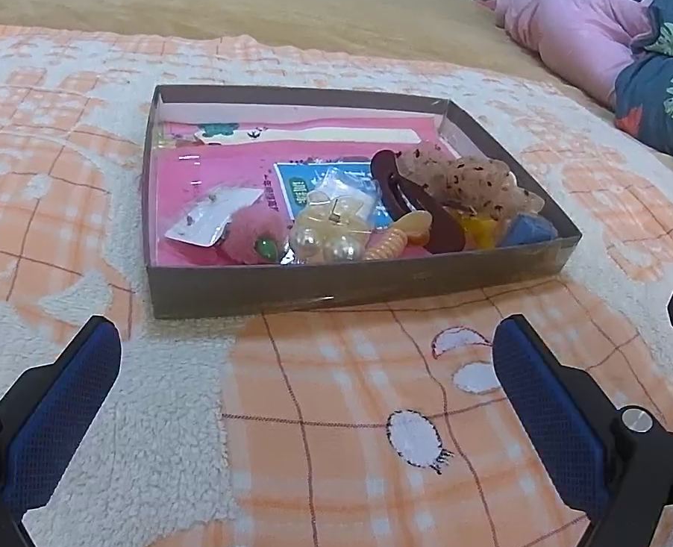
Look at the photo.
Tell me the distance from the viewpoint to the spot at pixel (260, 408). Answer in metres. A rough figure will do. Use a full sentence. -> From the viewpoint of this photo, the spot at pixel (260, 408) is 0.20 metres away.
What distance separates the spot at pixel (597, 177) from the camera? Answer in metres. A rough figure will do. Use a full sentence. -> The estimated depth of the spot at pixel (597, 177) from the camera is 0.48 metres.
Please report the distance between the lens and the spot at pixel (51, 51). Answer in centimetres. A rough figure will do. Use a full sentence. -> In camera coordinates, the spot at pixel (51, 51) has a depth of 47 centimetres.
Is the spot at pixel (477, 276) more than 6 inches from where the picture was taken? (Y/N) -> Y
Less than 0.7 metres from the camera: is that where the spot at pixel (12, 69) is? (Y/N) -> Y
